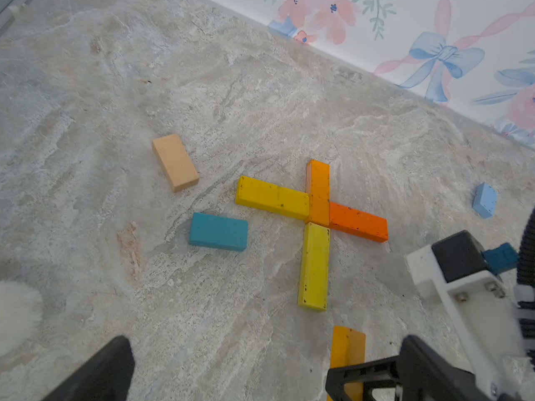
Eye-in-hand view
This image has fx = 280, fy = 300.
(1) Let me know the length of the teal block at (221,232). Answer in m. Format: JSON
Solution: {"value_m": 0.058}
(2) What's the depth of the yellow block at (261,195) in this frame (m)? Format: JSON
Solution: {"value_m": 0.324}
(3) Say the depth of the teal block at (221,232). Answer in m. Format: JSON
Solution: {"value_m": 0.288}
(4) how far between the teal block at (221,232) and the yellow block at (261,195)
Answer in m. Format: JSON
Solution: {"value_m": 0.064}
(5) What's the depth of the orange block at (349,220) in this frame (m)? Format: JSON
Solution: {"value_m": 0.355}
